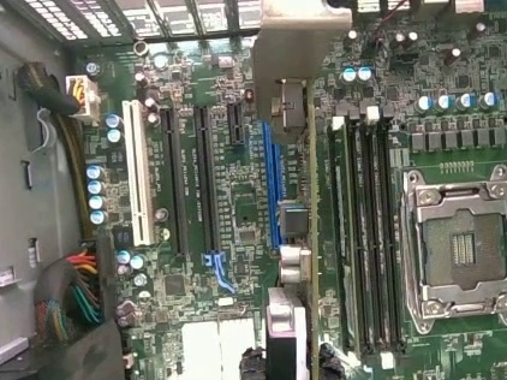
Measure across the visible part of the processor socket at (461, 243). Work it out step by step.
Real size ≈ 8.3 cm
Endpoints: (456, 183), (467, 315)
Apparent size = √((467 − 456)² + (315 − 183)²) = 132 px
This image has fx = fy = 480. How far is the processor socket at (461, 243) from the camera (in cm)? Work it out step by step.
Distance = focal length × real size / apparent size = 480 × 8.3 / 132 = 30.2 cm
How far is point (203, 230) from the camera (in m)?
0.293
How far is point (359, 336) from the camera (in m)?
0.294
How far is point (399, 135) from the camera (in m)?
0.295
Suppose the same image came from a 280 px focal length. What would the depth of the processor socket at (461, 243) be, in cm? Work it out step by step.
Distance = focal length × real size / apparent size = 280 × 8.3 / 132 = 17.6 cm
